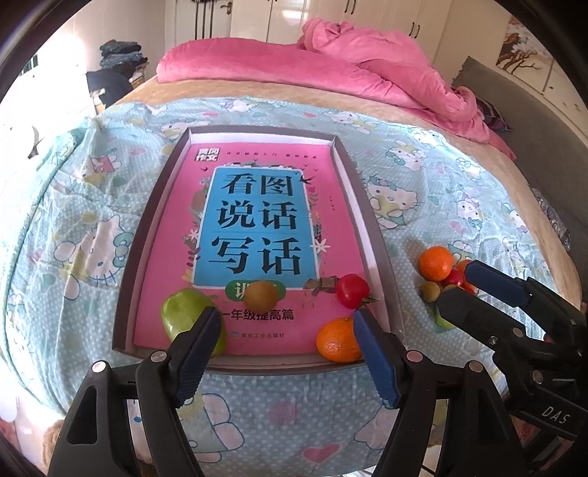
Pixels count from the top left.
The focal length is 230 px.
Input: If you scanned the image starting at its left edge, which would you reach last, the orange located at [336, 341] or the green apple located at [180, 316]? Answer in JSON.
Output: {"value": "the orange"}
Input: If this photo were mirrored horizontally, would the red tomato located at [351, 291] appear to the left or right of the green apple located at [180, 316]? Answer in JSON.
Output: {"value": "left"}
